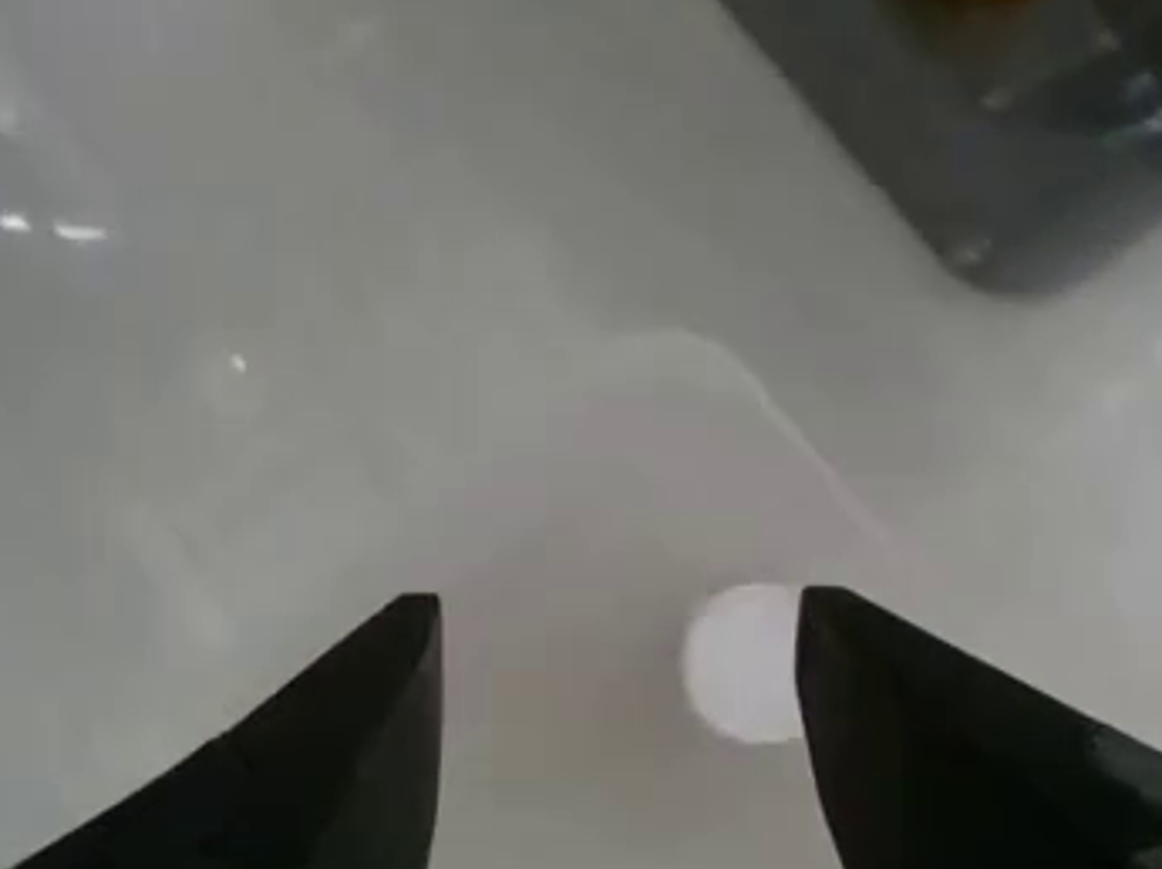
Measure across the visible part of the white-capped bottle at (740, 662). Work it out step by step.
Actual size ≈ 2.6 cm
Endpoints: (739, 587), (743, 742)
Size in pixels = √((743 - 739)² + (742 - 587)²) = 155 px
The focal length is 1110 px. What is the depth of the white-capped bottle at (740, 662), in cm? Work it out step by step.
Depth = focal length × actual size / size in pixels = 1110 × 2.6 / 155 = 18.6 cm
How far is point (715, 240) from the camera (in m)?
0.27
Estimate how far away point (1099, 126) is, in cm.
26.2
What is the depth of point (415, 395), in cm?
26.5
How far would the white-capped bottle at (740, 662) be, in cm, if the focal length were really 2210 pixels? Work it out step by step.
Depth = focal length × actual size / size in pixels = 2210 × 2.6 / 155 = 37.1 cm
